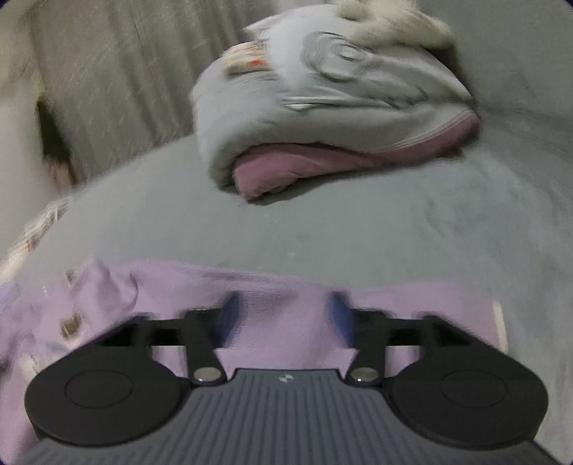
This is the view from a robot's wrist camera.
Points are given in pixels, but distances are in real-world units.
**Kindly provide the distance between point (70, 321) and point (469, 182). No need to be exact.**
It comes to 66 cm.

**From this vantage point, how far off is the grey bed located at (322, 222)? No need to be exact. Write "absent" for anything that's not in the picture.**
Its depth is about 36 cm.

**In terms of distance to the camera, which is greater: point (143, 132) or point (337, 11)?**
Point (143, 132), by depth.

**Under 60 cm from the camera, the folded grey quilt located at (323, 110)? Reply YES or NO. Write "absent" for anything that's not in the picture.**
YES

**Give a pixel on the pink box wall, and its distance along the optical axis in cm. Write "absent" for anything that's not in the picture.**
absent

